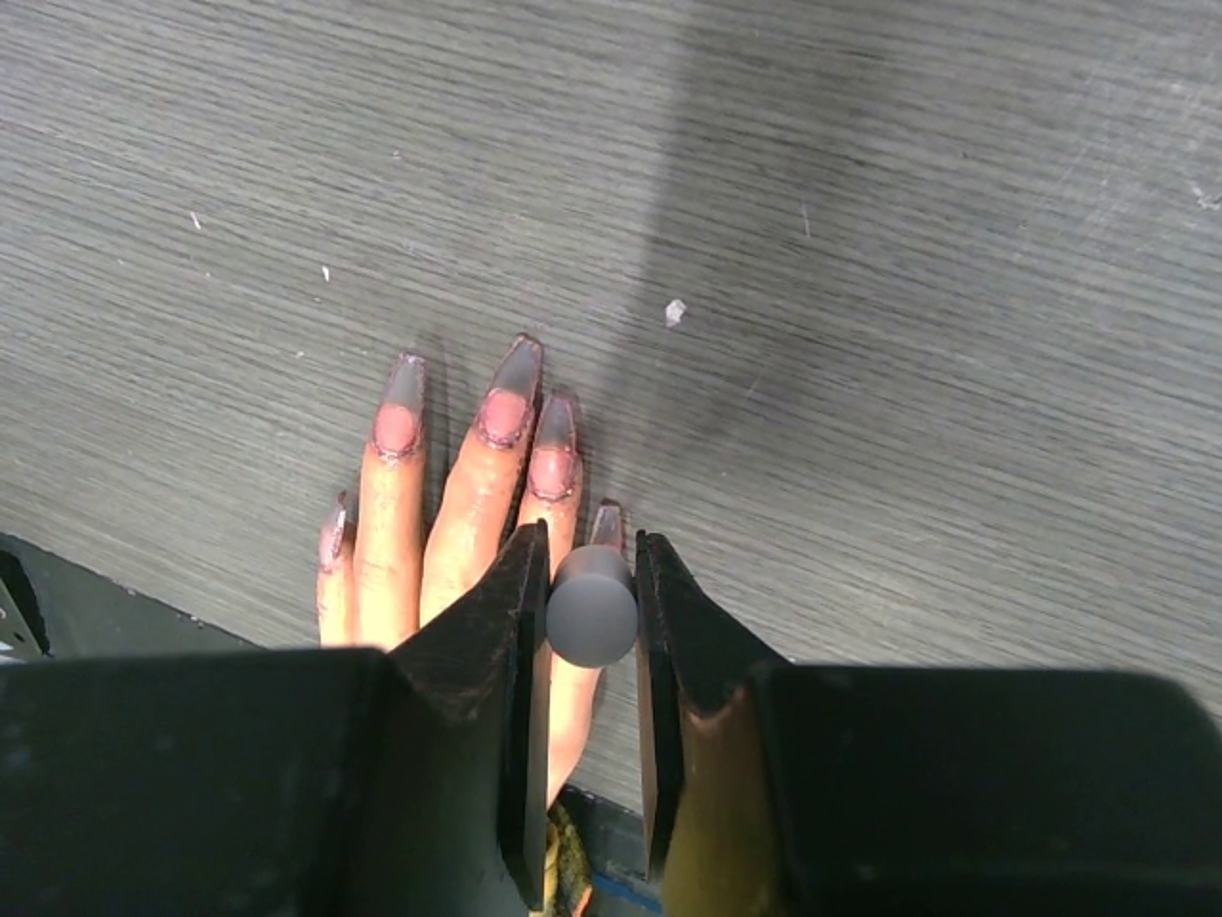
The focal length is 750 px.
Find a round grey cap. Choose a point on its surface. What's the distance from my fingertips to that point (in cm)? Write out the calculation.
Where the fingertips would meet: at (599, 548), depth ~ 14.9 cm
Round grey cap: at (592, 606), depth ~ 12.1 cm
Ahead = object depth - fingertip depth = 12.1 - 14.9 = -2.8 cm
Right of the fingertips ~ -0.1 cm
Down from the fingertips ~ 0.6 cm
Straight-line distance = sqrt(ahead**2 + right**2 + down**2) = sqrt((-2.8)**2 + (-0.1)**2 + 0.6**2) = 2.9 cm
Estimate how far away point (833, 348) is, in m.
0.134
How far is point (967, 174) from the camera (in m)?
0.111
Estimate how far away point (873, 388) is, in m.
0.136
